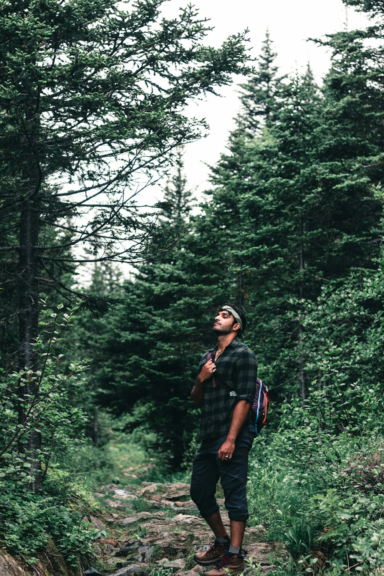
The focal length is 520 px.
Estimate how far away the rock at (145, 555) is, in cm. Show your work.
Edges: (134, 556), (152, 556)
Physical size ≈ 21.2 cm
Size in pixels = 152 - 134 = 18 px
Distance = focal length · physical size / size in pixels = 520 · 21.2 / 18 = 612.4 cm
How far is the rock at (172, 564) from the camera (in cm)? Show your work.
Edges: (163, 567), (185, 562)
Physical size ≈ 24.9 cm
Size in pixels = √((185 - 163)² + (567 - 562)²) = 23 px
Distance = focal length · physical size / size in pixels = 520 · 24.9 / 23 = 563.0 cm
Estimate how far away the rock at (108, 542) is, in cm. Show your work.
Edges: (101, 538), (118, 545)
Physical size ≈ 25.8 cm
Size in pixels = √((118 - 101)² + (545 - 538)²) = 18 px
Distance = focal length · physical size / size in pixels = 520 · 25.8 / 18 = 745.3 cm
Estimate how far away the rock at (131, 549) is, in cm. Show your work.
Edges: (118, 554), (140, 541)
Physical size ≈ 33.3 cm
Size in pixels = √((140 - 118)² + (554 - 541)²) = 26 px
Distance = focal length · physical size / size in pixels = 520 · 33.3 / 26 = 666.0 cm
